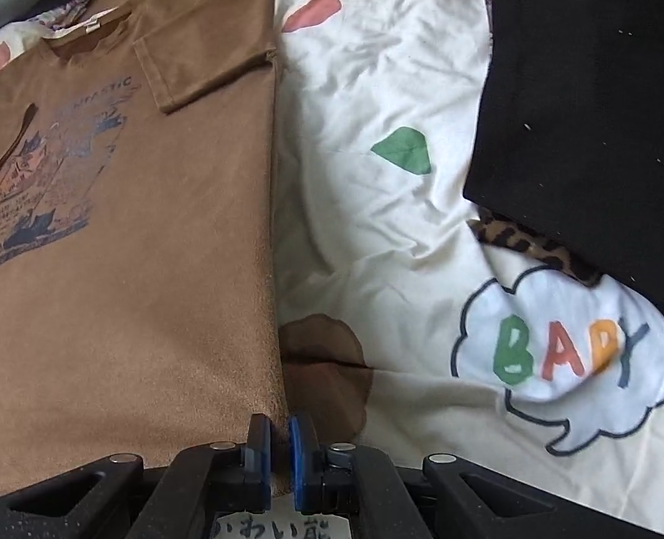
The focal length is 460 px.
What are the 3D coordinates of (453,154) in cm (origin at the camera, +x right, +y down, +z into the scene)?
(9.8, -9.3, 35.7)

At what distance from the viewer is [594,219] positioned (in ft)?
0.86

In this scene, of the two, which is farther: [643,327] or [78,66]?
[78,66]

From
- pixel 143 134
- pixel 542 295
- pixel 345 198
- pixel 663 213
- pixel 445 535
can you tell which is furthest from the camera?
pixel 143 134

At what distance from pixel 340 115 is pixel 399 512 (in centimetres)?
38.4

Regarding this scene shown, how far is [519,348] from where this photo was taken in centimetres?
28.2

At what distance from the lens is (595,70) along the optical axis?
0.853ft

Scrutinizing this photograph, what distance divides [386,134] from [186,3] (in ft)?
1.24

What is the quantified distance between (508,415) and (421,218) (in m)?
0.15

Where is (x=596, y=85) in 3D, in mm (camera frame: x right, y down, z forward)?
(180, -128, 260)

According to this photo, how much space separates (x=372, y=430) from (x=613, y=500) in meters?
0.17

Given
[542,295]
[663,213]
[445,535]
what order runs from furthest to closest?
[542,295]
[663,213]
[445,535]

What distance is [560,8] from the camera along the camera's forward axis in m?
0.27

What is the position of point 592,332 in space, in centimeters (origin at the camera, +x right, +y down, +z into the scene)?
(17.9, 3.8, 28.0)

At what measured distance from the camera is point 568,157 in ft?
0.89

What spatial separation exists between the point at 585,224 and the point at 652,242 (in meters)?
0.05

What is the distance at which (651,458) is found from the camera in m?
0.24

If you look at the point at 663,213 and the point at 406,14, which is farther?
the point at 406,14

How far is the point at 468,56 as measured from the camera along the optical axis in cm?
40.1

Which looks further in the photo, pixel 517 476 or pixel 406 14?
pixel 406 14

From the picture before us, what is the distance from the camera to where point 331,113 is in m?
0.41

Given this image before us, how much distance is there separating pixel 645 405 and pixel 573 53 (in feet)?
0.80

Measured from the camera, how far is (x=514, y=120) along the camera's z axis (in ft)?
0.94
